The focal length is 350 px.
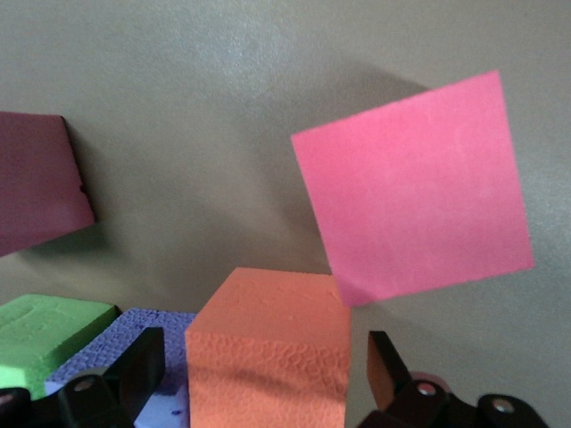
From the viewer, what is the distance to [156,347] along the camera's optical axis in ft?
0.47

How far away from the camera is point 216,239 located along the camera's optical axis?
182mm

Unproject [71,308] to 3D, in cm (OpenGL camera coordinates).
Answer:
(-12.3, -5.1, -19.5)

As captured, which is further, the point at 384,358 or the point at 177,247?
the point at 177,247

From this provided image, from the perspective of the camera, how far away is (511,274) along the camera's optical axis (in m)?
0.16

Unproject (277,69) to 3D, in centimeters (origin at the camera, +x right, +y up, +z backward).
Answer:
(-0.5, 6.8, -15.8)

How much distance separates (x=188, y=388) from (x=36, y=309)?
0.11 meters

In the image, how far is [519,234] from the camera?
0.10 metres

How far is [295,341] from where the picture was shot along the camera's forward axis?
0.392 ft

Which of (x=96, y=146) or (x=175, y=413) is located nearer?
(x=175, y=413)

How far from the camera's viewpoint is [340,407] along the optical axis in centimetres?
12.2

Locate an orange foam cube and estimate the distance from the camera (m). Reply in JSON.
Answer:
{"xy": [267, 357], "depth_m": 0.121}

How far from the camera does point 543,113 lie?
0.15 m

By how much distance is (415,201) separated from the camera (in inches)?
4.07

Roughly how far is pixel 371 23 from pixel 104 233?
0.563 ft

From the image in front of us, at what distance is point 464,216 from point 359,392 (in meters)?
0.13

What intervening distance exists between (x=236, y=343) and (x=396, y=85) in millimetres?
126

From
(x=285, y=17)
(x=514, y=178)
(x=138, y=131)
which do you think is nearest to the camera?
(x=514, y=178)
